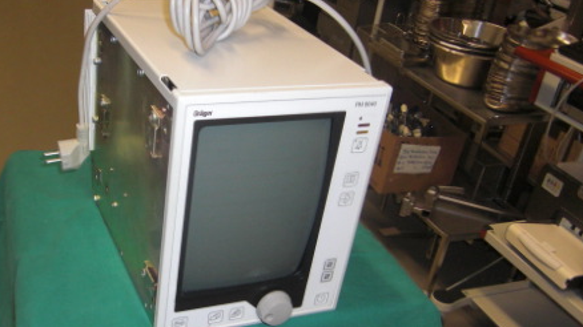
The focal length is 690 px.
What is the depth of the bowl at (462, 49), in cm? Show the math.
Opposite edges: (429, 39), (504, 39)
True span ≈ 23.3 cm
Span in the image = 504 - 429 = 75 px
Distance from the camera = focal length × true span / span in the image = 690 × 23.3 / 75 = 214.4 cm
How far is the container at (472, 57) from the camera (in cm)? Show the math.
Opposite edges: (429, 40), (503, 40)
True span ≈ 23.2 cm
Span in the image = 503 - 429 = 74 px
Distance from the camera = focal length × true span / span in the image = 690 × 23.2 / 74 = 216.3 cm
